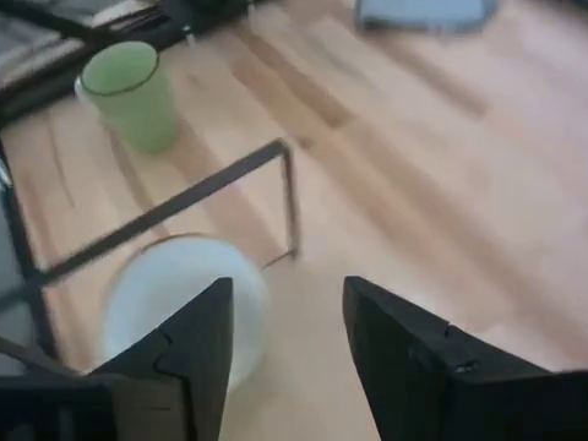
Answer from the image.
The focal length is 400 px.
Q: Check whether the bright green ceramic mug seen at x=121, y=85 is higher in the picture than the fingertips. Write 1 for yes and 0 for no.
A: 1
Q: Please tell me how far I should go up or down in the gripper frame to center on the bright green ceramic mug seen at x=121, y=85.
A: up: 4.4 centimetres
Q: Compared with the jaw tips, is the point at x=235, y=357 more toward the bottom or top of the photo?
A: bottom
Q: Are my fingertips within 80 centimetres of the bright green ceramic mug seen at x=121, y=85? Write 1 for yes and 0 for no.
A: 1
